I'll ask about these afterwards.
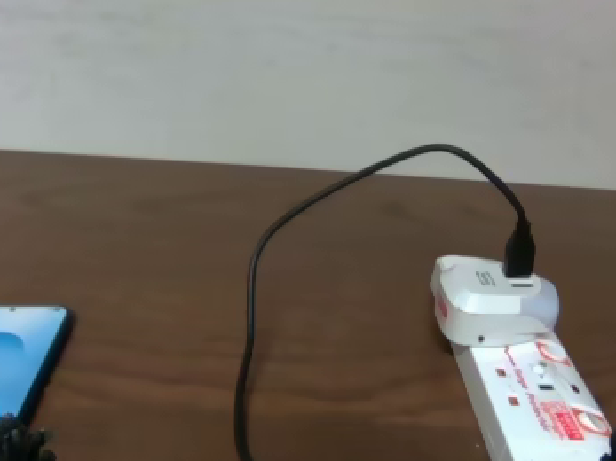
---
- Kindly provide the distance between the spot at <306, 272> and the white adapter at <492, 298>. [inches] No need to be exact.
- Just about 6 in.
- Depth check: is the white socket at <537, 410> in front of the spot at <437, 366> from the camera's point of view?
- yes
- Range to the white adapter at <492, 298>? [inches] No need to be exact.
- 13 in, roughly.
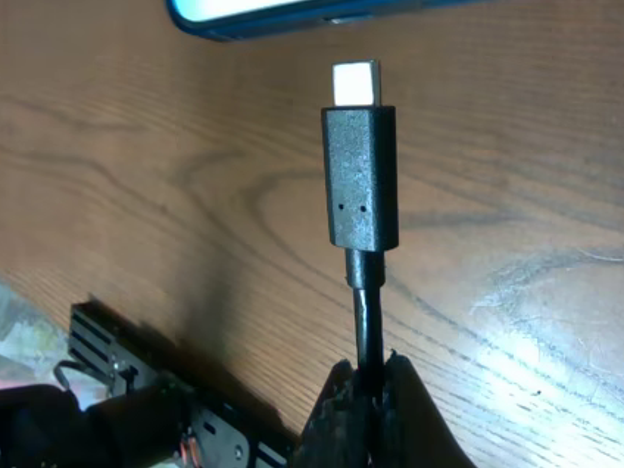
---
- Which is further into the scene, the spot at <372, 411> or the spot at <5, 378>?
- The spot at <5, 378> lies farther out.
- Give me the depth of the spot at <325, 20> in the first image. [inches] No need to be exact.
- I'd say 22 in.
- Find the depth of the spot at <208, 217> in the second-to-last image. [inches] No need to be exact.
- I'd say 20 in.
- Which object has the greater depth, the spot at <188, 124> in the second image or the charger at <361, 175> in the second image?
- The spot at <188, 124> in the second image, it's more distant.
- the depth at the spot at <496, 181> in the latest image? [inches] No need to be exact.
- Depth: 10 in.
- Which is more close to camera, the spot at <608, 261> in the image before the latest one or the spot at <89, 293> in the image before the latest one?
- The spot at <89, 293> in the image before the latest one is nearer.
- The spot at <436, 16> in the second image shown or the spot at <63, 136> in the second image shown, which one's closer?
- The nearer one is the spot at <436, 16> in the second image shown.
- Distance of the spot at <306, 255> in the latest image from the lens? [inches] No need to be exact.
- The spot at <306, 255> in the latest image sits about 13 in away.
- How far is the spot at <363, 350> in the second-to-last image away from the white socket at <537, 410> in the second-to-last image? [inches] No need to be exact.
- Estimated: 4 in.
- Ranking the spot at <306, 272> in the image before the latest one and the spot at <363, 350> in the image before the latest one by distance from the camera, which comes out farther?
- It's the spot at <306, 272> in the image before the latest one.
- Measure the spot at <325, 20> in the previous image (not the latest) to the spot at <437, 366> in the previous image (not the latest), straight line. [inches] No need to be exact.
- They're about 14 in apart.
